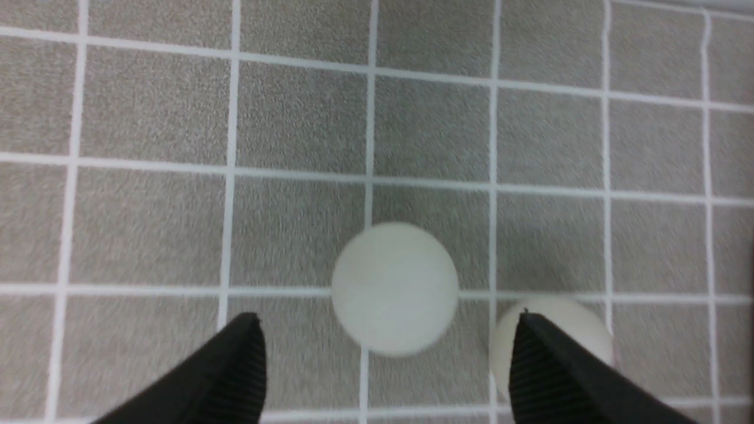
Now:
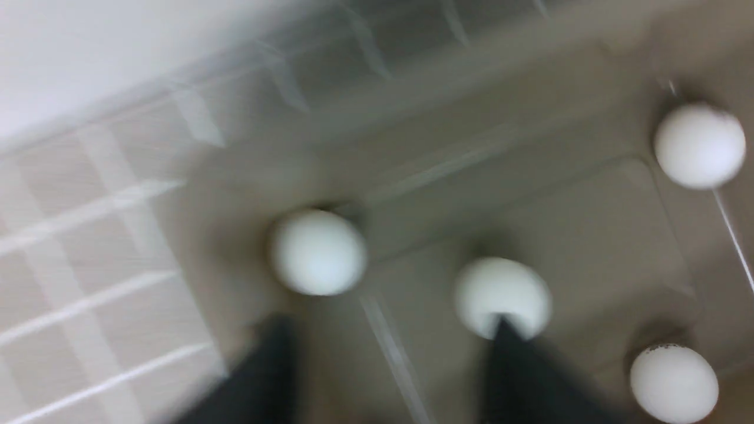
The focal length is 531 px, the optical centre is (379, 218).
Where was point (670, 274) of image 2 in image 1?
out of view
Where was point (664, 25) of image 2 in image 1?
out of view
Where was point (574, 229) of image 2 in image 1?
out of view
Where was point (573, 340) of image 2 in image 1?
out of view
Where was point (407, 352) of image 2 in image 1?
out of view
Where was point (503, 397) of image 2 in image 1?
on the gripper
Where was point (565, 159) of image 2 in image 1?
out of view
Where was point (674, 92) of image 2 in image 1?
out of view
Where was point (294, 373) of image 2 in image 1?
on the gripper
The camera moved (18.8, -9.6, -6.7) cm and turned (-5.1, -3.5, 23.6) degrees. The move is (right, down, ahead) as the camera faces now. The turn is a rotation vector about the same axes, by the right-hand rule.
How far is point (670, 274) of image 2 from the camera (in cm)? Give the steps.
In image 1: out of view, so can't triangulate
Depth by eye ≈ 30.3 cm
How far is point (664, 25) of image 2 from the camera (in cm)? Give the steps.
In image 1: out of view, so can't triangulate
Depth by eye ≈ 31.3 cm
